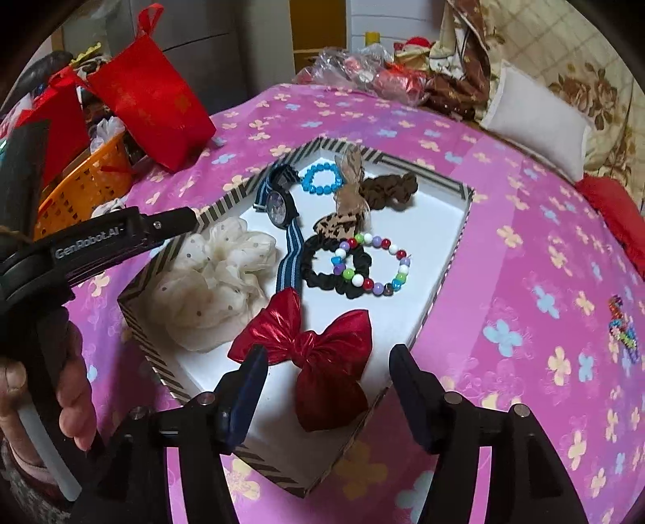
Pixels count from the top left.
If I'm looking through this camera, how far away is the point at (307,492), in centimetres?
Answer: 10.0 centimetres.
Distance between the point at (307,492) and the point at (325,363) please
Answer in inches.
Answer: approx 3.3 inches
